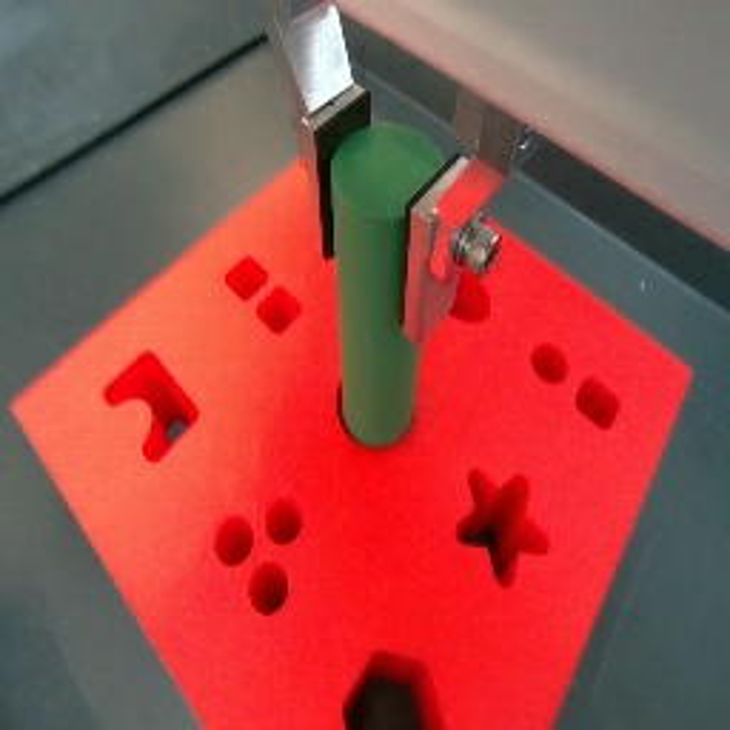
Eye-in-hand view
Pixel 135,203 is 0 cm above the table.
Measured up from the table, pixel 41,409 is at 5 cm.
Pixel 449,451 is 5 cm above the table.
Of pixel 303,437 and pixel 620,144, pixel 303,437 is lower.
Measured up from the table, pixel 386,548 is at 5 cm.
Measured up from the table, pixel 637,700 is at 0 cm.
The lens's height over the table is 22 cm.
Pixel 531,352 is 5 cm above the table.
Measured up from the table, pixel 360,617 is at 5 cm.
